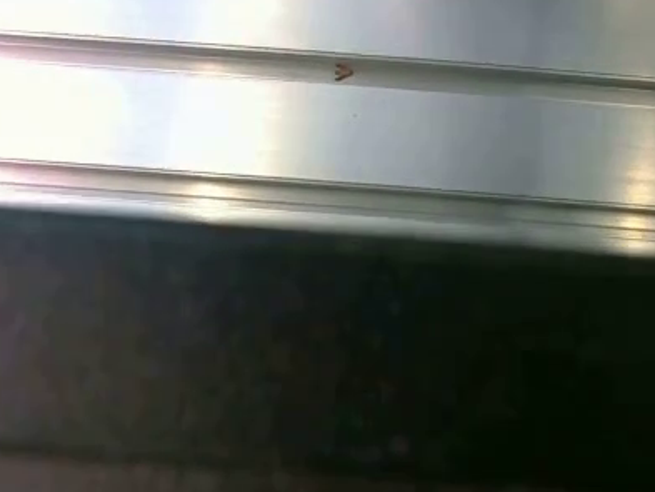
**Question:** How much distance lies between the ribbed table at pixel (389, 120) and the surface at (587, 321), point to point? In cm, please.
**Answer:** 8.3 centimetres.

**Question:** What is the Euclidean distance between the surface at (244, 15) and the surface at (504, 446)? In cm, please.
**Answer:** 15.2 centimetres.

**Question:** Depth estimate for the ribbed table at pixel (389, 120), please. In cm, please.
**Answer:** 20.1 centimetres.

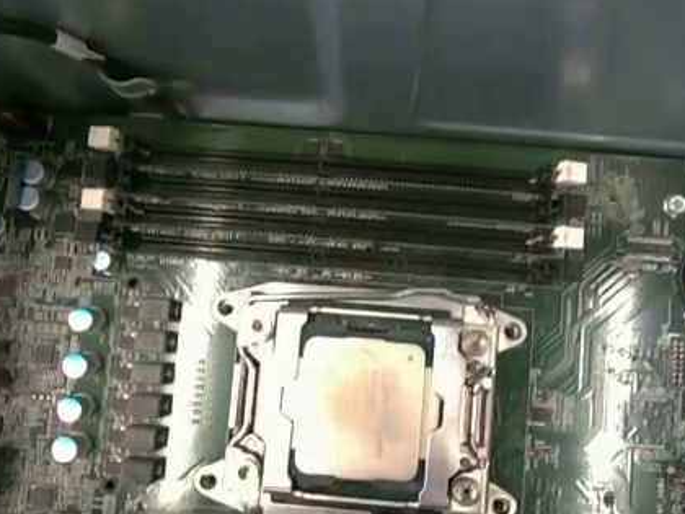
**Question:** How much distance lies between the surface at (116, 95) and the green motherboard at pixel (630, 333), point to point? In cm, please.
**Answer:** 18.4 centimetres.

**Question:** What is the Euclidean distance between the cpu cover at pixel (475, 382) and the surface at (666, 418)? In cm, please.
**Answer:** 6.4 centimetres.

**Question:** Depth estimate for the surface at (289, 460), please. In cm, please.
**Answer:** 20.1 centimetres.

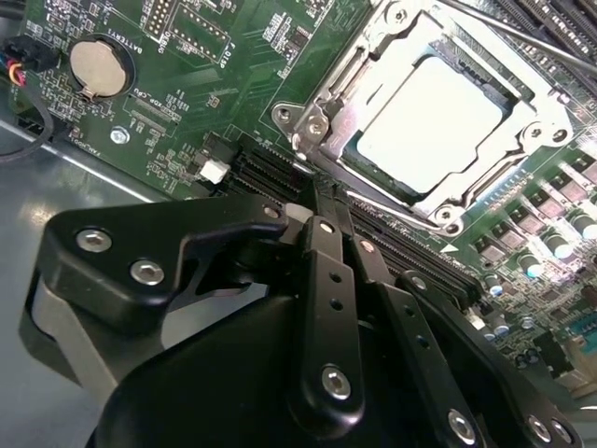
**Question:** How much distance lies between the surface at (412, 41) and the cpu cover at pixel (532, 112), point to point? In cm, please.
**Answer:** 5.3 centimetres.

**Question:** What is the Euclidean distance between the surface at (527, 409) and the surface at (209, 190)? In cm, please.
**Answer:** 12.1 centimetres.

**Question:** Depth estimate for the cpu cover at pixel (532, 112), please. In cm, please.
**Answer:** 13.4 centimetres.

